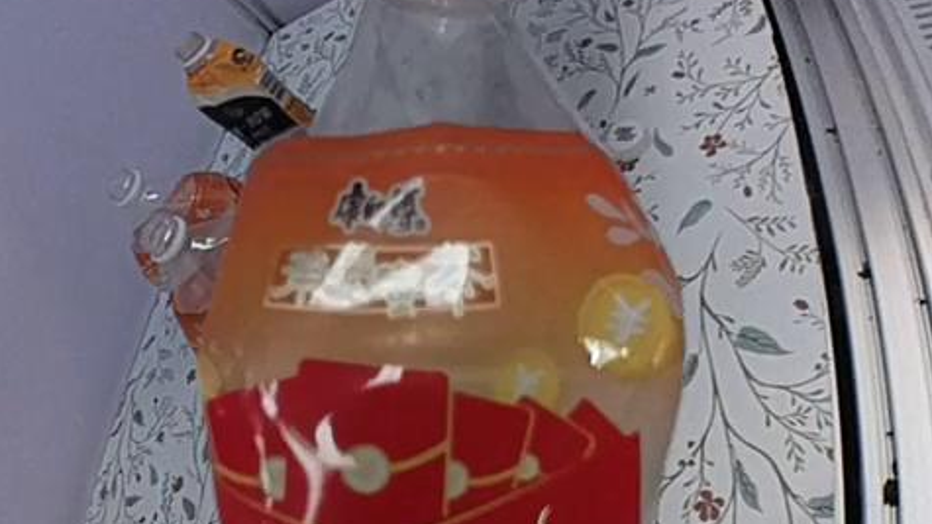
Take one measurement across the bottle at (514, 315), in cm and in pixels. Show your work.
Real span ≈ 4.9 cm
Endpoints: (211, 313), (682, 317)
Apparent span = √((682 − 211)² + (317 − 313)²) = 471 px
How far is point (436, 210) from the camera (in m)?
0.068
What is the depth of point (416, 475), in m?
0.061
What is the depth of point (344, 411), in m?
0.062
